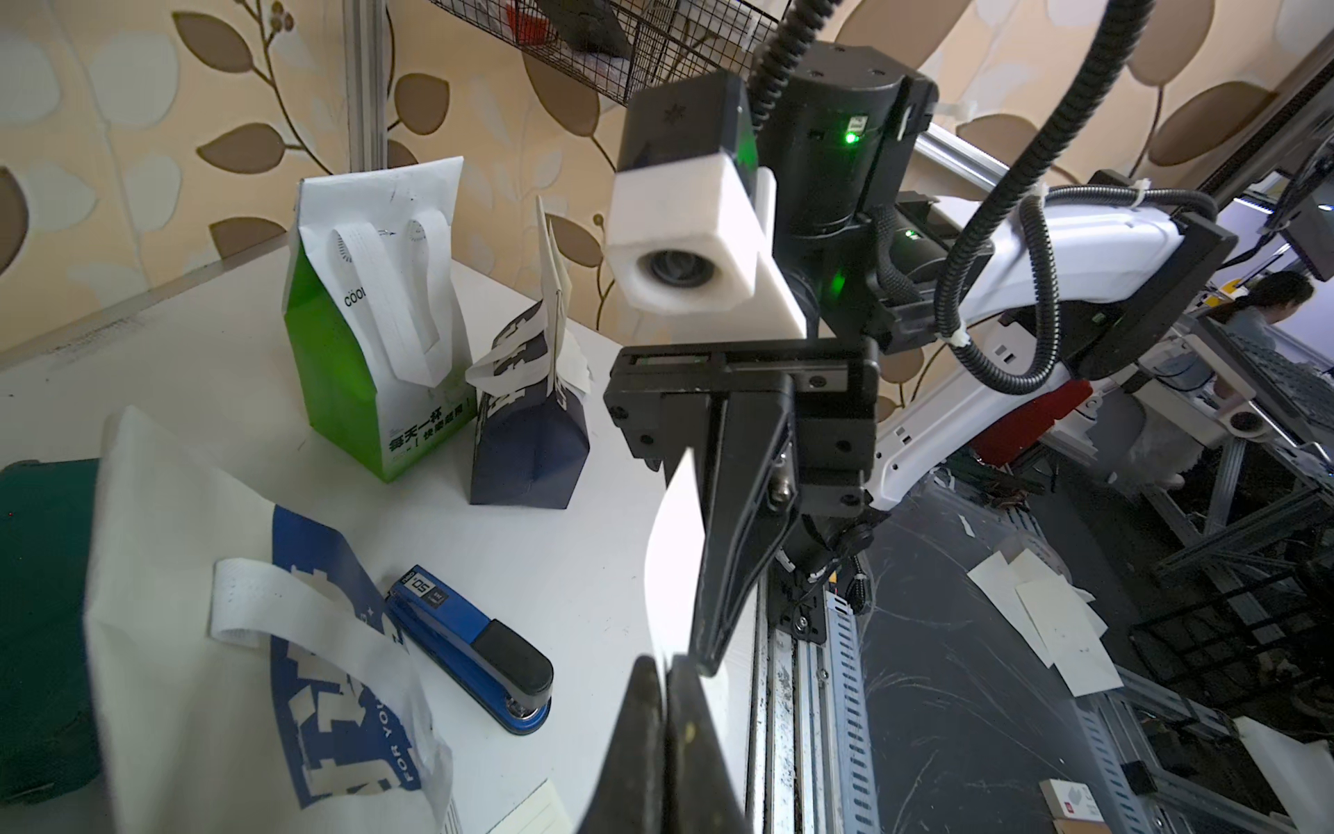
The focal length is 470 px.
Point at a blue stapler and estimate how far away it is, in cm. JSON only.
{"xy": [488, 658], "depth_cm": 34.2}
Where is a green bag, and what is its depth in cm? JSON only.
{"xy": [372, 317], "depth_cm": 34.4}
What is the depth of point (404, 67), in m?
0.652
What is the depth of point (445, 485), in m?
0.473
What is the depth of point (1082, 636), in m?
0.646
